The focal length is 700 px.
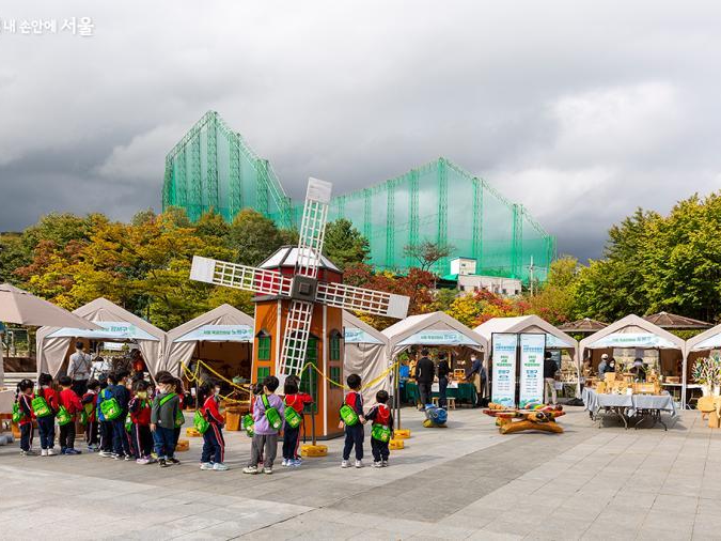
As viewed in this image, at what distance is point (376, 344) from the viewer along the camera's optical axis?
20.6 meters

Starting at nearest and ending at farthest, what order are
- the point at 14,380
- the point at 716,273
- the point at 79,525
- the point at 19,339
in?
the point at 79,525 < the point at 14,380 < the point at 716,273 < the point at 19,339

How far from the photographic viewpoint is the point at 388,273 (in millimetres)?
44208

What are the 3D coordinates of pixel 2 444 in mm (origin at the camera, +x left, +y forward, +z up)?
(6158, 12019, -2987)

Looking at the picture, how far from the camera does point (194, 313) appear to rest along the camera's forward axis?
97.7ft

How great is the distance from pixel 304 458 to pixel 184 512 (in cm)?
419

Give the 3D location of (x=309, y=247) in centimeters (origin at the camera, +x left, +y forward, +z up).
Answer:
(103, 1395, 46)

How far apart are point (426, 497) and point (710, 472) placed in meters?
4.73

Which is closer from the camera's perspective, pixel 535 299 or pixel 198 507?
pixel 198 507

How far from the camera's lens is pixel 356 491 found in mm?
8235

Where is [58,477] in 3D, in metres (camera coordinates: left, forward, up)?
(3.84, 8.88, -2.63)

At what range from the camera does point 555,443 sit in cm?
1304

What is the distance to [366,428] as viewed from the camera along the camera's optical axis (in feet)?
49.8

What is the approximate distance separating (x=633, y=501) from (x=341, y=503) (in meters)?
3.31

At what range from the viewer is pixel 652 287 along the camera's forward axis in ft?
119

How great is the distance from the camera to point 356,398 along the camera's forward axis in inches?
389

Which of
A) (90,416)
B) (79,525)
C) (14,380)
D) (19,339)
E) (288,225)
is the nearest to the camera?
(79,525)

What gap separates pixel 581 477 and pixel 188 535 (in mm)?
5614

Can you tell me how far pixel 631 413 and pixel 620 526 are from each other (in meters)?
11.5

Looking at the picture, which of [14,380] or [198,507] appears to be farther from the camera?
[14,380]

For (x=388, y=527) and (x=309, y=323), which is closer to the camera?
(x=388, y=527)

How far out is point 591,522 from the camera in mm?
6848

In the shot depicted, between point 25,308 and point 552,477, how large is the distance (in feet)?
30.4
